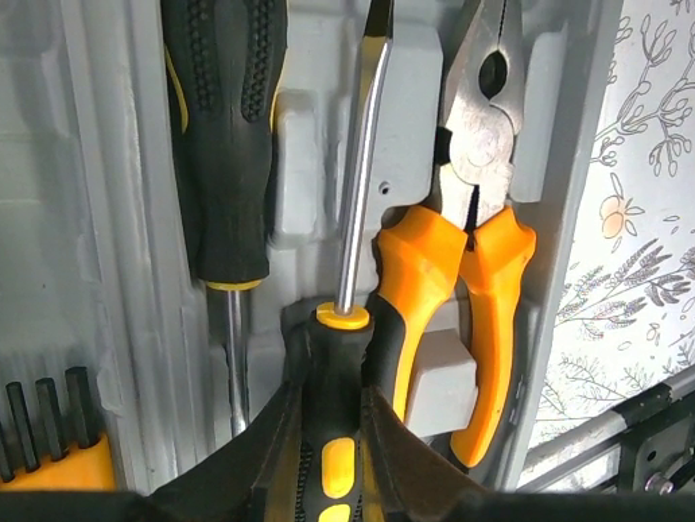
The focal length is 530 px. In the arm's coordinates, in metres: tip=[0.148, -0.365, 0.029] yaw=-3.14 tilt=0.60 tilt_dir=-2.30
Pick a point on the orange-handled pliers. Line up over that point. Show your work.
Orange-handled pliers: at (462, 232)
Spot straight below the gripper: (328, 396)
Offset right in the image ≈ 0.036 m
Offset up in the image ≈ 0.045 m
Image right, in the arm's axes = (cos(yaw), sin(yaw)) = (cos(-3.14), sin(-3.14)) = (-1.000, -0.002)
Image up, in the arm's axes = (-sin(yaw), cos(yaw)) = (0.002, -1.000)
Move = offset right · image right + offset up · image up = 0.036 · (-1.000, -0.002) + 0.045 · (0.002, -1.000) = (-0.036, -0.045) m
New position = tip + move = (0.148, -0.365) + (-0.036, -0.045) = (0.112, -0.410) m
Distance to move = √((-0.036)² + (-0.045)²) = 0.058 m
Already lined up (within 0.02 m)? 0.058 ≥ 0.02, so no
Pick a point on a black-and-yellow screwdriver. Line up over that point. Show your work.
Black-and-yellow screwdriver: at (225, 46)
Spot straight below the gripper: (328, 396)
Offset right in the image ≈ -0.024 m
Offset up in the image ≈ 0.087 m
Image right, in the arm's axes = (cos(yaw), sin(yaw)) = (cos(-3.14), sin(-3.14)) = (-1.000, -0.002)
Image up, in the arm's axes = (-sin(yaw), cos(yaw)) = (0.002, -1.000)
Move = offset right · image right + offset up · image up = -0.024 · (-1.000, -0.002) + 0.087 · (0.002, -1.000) = (0.024, -0.087) m
New position = tip + move = (0.148, -0.365) + (0.024, -0.087) = (0.172, -0.452) m
Distance to move = √(0.024² + (-0.087)²) = 0.090 m
Already lined up (within 0.02 m)? 0.090 ≥ 0.02, so no
